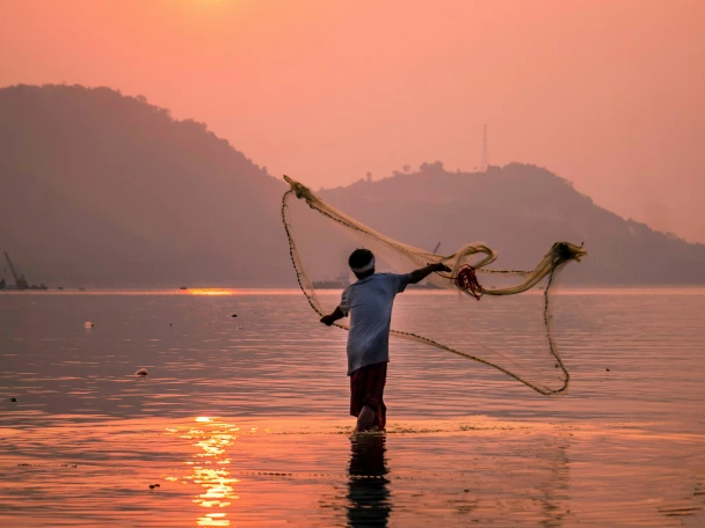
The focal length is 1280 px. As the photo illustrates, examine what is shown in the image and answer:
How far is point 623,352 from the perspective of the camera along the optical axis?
4661cm

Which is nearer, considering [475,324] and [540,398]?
[540,398]

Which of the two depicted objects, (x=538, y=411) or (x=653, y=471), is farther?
(x=538, y=411)

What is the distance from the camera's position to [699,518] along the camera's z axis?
1250 centimetres

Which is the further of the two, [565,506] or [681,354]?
[681,354]

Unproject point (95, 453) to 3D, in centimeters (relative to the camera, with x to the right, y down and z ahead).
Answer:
(-349, 258, 1743)

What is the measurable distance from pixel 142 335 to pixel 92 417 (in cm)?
4380

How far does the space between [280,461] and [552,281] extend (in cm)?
541

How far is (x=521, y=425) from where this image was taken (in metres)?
21.4

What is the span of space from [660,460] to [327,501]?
17.5 feet

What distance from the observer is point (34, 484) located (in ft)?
47.6

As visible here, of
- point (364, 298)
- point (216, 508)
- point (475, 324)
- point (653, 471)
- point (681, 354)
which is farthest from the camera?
point (475, 324)

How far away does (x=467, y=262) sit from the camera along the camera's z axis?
19.8 metres

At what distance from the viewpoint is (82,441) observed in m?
18.8

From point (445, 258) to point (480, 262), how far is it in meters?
0.62

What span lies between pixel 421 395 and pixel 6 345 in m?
30.8

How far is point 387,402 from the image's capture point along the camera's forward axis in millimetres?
26274

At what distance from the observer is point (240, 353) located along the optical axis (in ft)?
154

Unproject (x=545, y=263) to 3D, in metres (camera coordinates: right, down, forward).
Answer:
(2.91, -0.01, 19.26)

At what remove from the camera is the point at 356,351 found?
60.3ft

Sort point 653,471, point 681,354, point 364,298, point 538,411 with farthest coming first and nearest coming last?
point 681,354 > point 538,411 > point 364,298 > point 653,471

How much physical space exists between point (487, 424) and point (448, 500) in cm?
824

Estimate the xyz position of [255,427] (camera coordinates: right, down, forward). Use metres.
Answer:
(-1.57, 2.67, 20.84)
